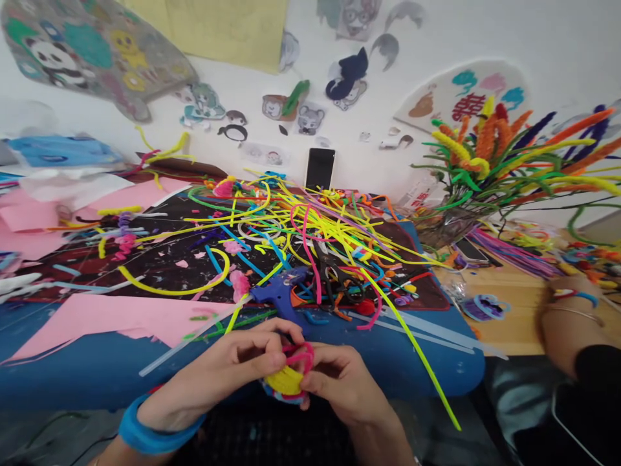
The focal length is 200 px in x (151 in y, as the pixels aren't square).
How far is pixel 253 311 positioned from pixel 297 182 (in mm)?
460

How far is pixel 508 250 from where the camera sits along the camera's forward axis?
63.9 centimetres

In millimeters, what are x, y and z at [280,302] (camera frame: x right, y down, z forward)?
(-42, 128, 277)

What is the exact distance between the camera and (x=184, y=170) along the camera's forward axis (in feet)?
1.844

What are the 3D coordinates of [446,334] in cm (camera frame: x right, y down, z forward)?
(21.2, 21.1, 32.1)

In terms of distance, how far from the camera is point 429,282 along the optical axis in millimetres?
415

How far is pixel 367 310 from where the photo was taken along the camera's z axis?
1.007 feet

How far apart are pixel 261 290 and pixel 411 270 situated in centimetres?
31.1

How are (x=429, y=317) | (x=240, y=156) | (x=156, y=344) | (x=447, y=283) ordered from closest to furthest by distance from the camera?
(x=156, y=344) < (x=429, y=317) < (x=447, y=283) < (x=240, y=156)

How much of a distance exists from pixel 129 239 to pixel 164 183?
0.769 ft

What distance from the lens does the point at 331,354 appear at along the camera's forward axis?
0.198 m

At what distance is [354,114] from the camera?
511mm

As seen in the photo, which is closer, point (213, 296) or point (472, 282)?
point (213, 296)

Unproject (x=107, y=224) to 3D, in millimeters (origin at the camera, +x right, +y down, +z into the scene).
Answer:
(-347, -20, 336)

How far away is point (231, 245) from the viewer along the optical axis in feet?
1.191

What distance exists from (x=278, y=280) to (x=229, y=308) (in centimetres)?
8.2

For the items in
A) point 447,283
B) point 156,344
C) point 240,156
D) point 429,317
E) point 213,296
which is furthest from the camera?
point 240,156

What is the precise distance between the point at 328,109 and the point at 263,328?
60.1 centimetres

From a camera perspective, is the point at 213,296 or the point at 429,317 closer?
the point at 213,296

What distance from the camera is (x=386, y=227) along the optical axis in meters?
0.522

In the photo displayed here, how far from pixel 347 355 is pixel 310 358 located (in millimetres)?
47

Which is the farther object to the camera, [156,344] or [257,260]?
[257,260]

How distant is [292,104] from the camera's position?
0.458 metres
